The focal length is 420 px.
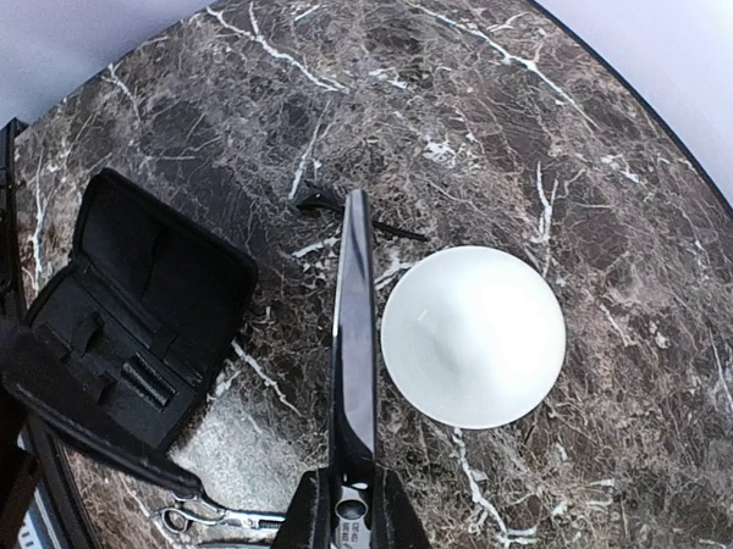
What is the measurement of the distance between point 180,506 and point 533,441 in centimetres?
29.1

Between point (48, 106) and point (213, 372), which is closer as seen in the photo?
point (213, 372)

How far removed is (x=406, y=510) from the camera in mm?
72

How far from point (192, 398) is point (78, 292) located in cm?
17.1

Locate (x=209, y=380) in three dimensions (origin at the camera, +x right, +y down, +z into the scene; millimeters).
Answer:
(-126, 85, 313)

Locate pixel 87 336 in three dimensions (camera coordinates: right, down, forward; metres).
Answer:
(-0.257, 0.057, 0.325)

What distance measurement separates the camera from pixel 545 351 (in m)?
0.249

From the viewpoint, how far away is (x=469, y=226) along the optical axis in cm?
34.4

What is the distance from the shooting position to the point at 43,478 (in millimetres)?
301

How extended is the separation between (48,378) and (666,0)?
538 millimetres

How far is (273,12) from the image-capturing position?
45.7 centimetres

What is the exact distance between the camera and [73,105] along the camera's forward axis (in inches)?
17.77

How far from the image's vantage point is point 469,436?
293 millimetres

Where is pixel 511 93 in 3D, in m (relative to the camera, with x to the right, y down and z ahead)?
(0.149, -0.185, 0.384)

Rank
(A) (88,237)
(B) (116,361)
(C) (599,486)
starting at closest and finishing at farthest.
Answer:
(C) (599,486) → (B) (116,361) → (A) (88,237)

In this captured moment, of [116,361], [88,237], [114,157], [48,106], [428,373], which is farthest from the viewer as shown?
[48,106]

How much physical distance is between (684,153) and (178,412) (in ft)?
1.830

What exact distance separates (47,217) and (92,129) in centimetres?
12.5

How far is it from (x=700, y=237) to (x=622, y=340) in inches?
5.84

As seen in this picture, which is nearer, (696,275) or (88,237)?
(696,275)

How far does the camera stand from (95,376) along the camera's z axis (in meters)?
0.314

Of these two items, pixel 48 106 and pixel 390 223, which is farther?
pixel 48 106

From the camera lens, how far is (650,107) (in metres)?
0.376
